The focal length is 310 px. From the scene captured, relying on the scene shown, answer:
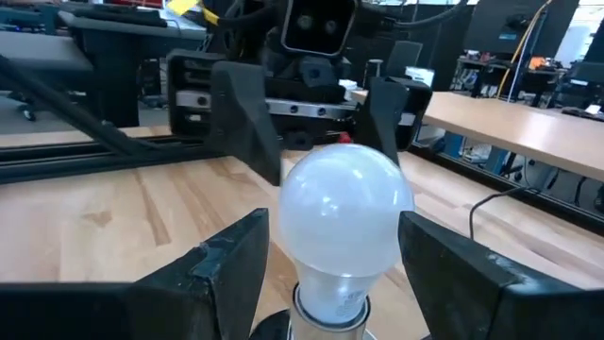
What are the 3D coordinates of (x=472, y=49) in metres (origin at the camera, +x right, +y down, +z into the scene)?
(1.499, -1.090, 2.739)

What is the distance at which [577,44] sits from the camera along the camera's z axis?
2279 millimetres

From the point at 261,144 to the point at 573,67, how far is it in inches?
115.50

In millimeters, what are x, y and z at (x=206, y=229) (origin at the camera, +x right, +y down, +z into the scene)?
(-105, 62, 320)

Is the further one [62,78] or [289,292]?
[62,78]

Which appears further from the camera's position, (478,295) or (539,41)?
(539,41)

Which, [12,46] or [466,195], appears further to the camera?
[12,46]

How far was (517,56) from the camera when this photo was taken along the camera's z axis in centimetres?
234.9

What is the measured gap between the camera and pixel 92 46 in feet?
2.15

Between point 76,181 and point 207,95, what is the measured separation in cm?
28.8

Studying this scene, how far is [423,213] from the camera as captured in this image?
0.41m

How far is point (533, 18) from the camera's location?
7.297ft

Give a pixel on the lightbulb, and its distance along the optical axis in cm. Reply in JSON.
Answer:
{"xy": [344, 222], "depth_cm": 11.3}

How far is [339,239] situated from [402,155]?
20.90 inches

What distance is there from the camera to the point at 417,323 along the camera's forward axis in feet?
0.80

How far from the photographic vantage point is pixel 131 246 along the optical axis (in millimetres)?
282

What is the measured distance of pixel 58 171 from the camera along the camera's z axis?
1.227 ft

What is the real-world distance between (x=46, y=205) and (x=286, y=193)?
0.34 meters
